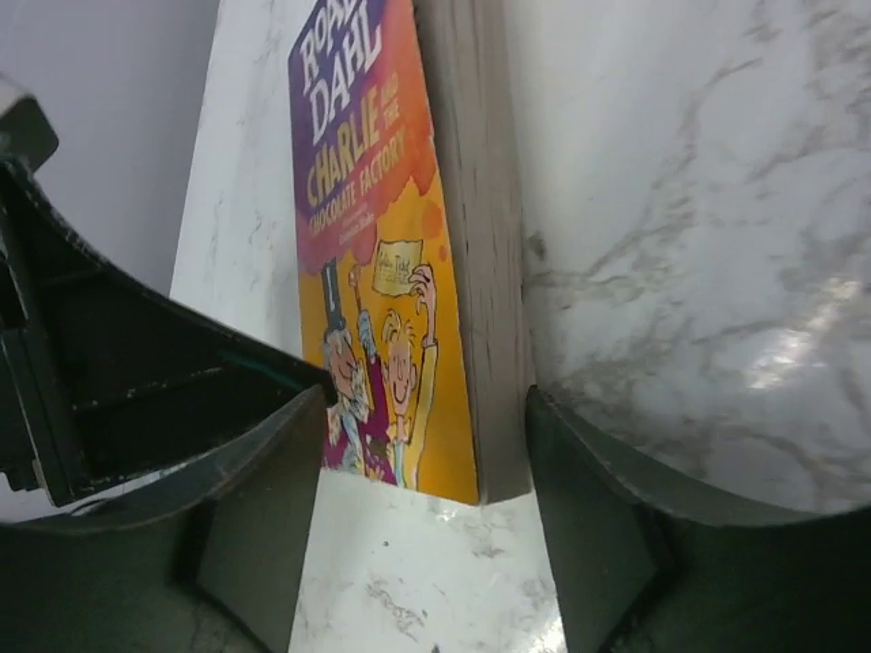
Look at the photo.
<question>Determine the left-right offset of the book at (x=379, y=312) from the fingertips. Measure in millimetres. Format: JSON Count right as positive.</question>
<answer>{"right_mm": -16}</answer>
<question>how far do I still have to push forward to be even with the book at (x=379, y=312)
Measure in millimetres. Format: JSON</question>
<answer>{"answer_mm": 37}</answer>
